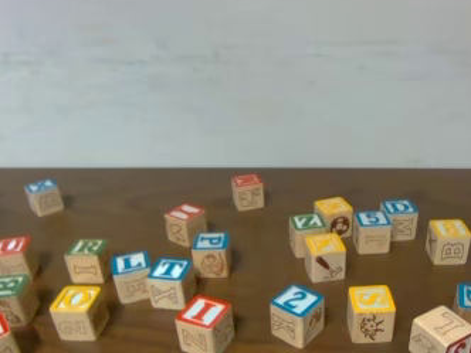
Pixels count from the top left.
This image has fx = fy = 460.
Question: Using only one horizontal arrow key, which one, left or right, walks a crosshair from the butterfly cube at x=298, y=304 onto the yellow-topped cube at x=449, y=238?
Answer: Right

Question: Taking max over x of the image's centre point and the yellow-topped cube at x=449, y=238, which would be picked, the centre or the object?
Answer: The object

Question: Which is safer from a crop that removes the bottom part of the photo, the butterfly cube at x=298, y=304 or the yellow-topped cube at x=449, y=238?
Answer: The yellow-topped cube

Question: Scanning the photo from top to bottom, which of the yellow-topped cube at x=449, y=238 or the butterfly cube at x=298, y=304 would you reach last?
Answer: The butterfly cube

